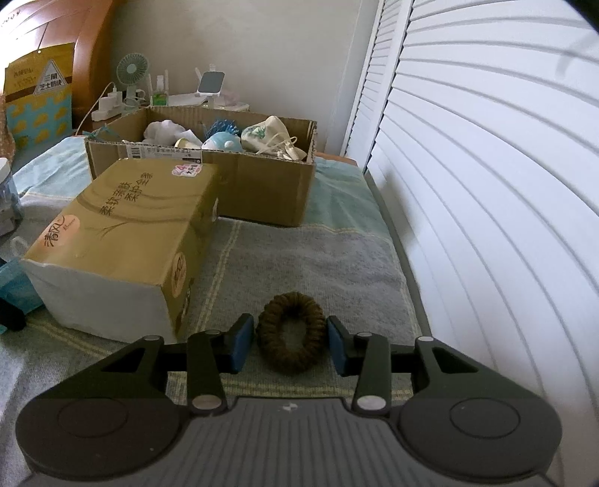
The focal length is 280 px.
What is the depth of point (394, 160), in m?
0.336
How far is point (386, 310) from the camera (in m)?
0.194
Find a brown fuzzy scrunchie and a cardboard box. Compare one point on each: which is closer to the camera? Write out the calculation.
Brown fuzzy scrunchie: at (292, 305), depth ≈ 16.0 cm
Cardboard box: at (262, 188), depth ≈ 22.7 cm
Depths: 16.0 < 22.7
Closer: brown fuzzy scrunchie
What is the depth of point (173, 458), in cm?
3.6
